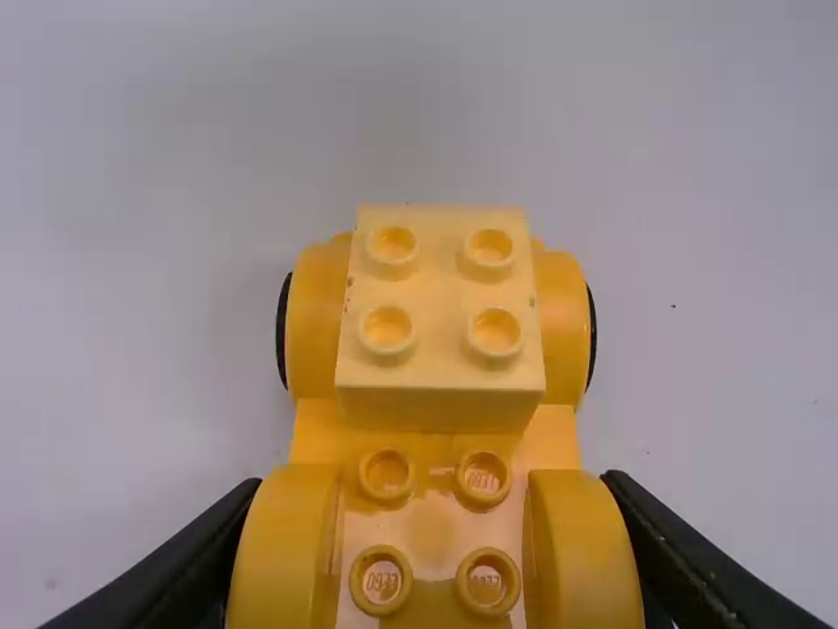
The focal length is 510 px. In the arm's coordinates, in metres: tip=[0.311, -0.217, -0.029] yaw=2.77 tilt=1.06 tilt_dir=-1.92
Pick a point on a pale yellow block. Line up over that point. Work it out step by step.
Pale yellow block: at (439, 302)
Going straight down, the gripper lands at: (432, 505)
Error right in the picture ~ 0.001 m
Error up in the picture ~ 0.024 m
Picture right, in the arm's axes = (cos(yaw), sin(yaw)) = (cos(2.77), sin(2.77)) = (-0.932, 0.363)
Picture up, in the arm's axes = (-sin(yaw), cos(yaw)) = (-0.363, -0.932)
Move = error right * picture right + error up * picture up = 0.001 * (-0.932, 0.363) + 0.024 * (-0.363, -0.932) = (-0.010, -0.022) m
Goal = tip + move = (0.311, -0.217) + (-0.010, -0.022) = (0.301, -0.239) m
Length of the move = sqrt((-0.010)**2 + (-0.022)**2) = 0.024 m
Already lined up (within 0.02 m)? 0.024 >= 0.02, so no
